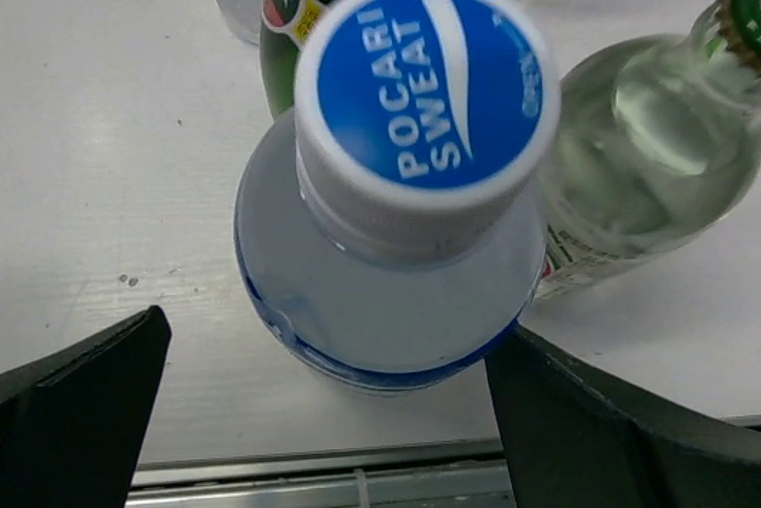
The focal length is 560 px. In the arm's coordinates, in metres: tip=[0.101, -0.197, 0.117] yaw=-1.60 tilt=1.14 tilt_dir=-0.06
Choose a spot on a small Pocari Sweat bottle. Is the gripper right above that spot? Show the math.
Small Pocari Sweat bottle: pixel (431, 203)
Spot straight below the gripper: (323, 327)
Gap right in the image ~ 0.009 m
Gap up in the image ~ 0.000 m
Image right, in the arm's axes = (cos(yaw), sin(yaw)) = (cos(-1.60), sin(-1.60)) = (-0.029, -1.000)
Image up, in the arm's axes = (-sin(yaw), cos(yaw)) = (1.000, -0.029)
Move = gap right * image right + gap up * image up = 0.009 * (-0.029, -1.000) + 0.000 * (1.000, -0.029) = (0.000, -0.009) m
Target = tip + move = (0.101, -0.197) + (0.000, -0.009) = (0.101, -0.206) m
Distance to move = sqrt(0.000**2 + (-0.009)**2) = 0.009 m
Lined up (within 0.02 m)? 0.009 < 0.02, so yes
